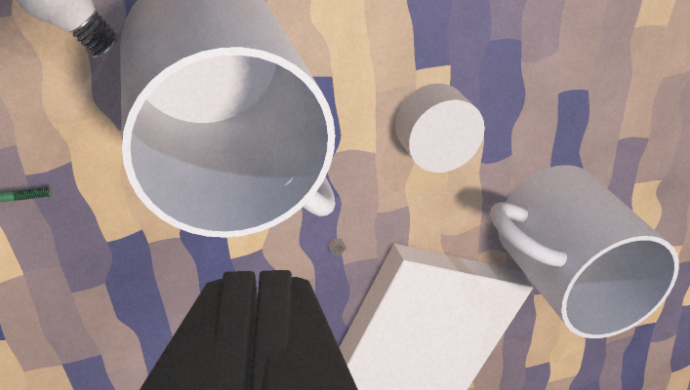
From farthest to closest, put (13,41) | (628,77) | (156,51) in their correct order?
1. (628,77)
2. (13,41)
3. (156,51)

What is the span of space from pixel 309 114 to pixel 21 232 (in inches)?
7.73

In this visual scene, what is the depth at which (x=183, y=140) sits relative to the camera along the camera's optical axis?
36.2cm

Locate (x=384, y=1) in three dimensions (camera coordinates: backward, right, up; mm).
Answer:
(-385, 21, 106)

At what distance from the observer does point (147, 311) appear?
0.45m

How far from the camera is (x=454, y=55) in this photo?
16.28 inches

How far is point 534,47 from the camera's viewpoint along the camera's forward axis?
0.43m

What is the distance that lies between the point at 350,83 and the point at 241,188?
0.11m

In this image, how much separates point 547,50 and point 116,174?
0.27 meters

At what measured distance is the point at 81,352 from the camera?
1.482 ft

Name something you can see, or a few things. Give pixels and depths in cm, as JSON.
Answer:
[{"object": "cap", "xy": [439, 128], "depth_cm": 40.7}, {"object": "mug", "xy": [220, 111], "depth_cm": 38.7}, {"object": "bulb", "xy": [65, 8], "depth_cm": 31.4}, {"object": "nut", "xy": [339, 249], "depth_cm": 46.3}, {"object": "box", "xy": [426, 337], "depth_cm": 50.2}, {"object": "bolt", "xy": [9, 196], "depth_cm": 37.6}]

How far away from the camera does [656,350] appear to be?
2.038 ft

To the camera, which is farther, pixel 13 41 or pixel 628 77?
pixel 628 77

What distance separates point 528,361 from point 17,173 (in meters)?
0.42

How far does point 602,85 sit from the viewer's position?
0.45 metres

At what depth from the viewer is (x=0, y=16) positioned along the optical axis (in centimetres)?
33.5

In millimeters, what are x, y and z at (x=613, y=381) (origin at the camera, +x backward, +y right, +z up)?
(-628, 242, -168)
